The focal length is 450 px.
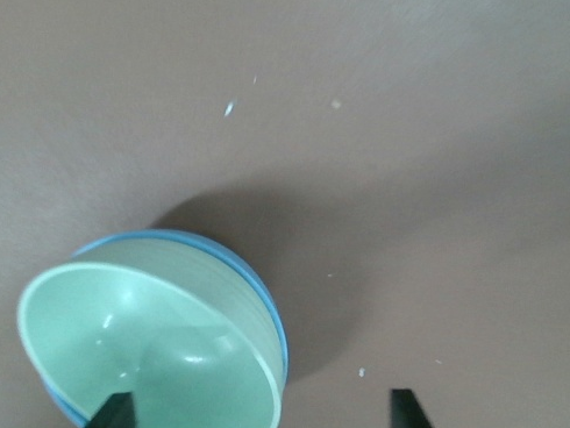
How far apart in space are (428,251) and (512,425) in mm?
134

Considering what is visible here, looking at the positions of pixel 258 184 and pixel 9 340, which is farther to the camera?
pixel 9 340

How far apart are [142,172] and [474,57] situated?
191 mm

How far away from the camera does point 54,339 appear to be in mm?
225

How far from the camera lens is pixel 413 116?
0.803ft

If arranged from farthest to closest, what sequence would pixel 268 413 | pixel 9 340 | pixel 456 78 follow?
pixel 9 340
pixel 456 78
pixel 268 413

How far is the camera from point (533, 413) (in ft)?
0.915

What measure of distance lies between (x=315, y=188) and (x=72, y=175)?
14.2 cm

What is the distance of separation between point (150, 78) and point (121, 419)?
18.0cm

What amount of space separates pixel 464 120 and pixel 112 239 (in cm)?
20.5

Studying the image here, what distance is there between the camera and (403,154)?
25.0 centimetres

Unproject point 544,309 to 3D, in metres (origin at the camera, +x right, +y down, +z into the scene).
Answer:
(0.156, 0.058, 0.263)

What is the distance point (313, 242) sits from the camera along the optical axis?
0.265 meters

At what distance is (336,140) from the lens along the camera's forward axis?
0.822ft

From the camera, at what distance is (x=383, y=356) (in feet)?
0.911

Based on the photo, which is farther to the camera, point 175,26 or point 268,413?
point 175,26

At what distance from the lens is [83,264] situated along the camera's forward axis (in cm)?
18.8

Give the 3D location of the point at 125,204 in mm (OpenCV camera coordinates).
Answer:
(-94, -6, 266)

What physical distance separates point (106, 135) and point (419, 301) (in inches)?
8.14

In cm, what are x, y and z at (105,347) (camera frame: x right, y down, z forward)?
(-10.1, 7.5, 25.1)

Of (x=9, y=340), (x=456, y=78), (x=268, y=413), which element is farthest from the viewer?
(x=9, y=340)

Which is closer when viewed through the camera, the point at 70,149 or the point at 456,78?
the point at 456,78

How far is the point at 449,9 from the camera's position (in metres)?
0.231
